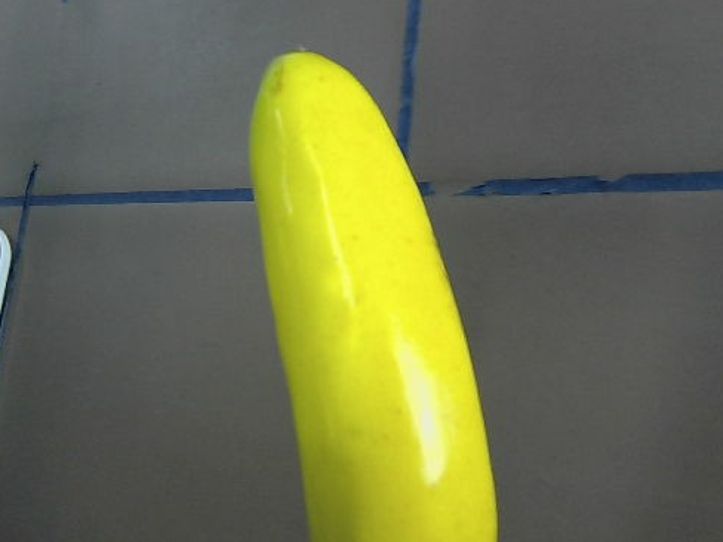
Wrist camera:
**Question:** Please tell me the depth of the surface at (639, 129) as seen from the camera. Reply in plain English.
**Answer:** From where the picture was taken, the surface at (639, 129) is about 38.2 centimeters away.

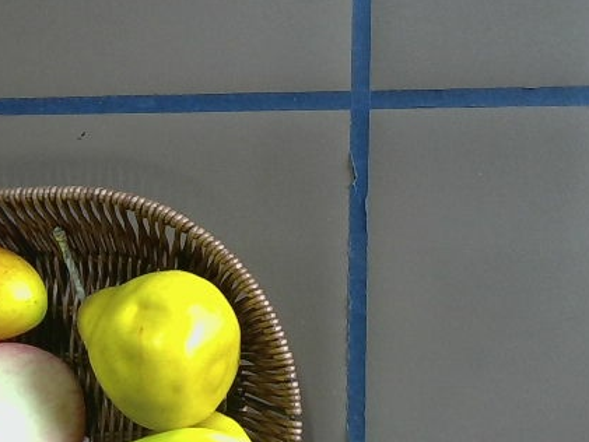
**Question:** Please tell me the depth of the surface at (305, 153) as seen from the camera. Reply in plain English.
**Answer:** From where the picture was taken, the surface at (305, 153) is about 35.5 centimeters away.

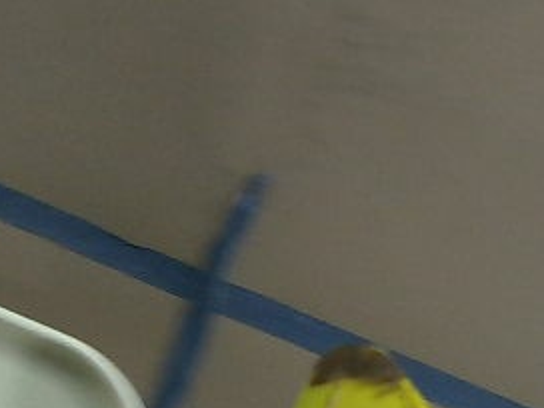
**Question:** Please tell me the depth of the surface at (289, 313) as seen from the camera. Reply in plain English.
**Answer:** From where the picture was taken, the surface at (289, 313) is about 26.7 centimeters away.

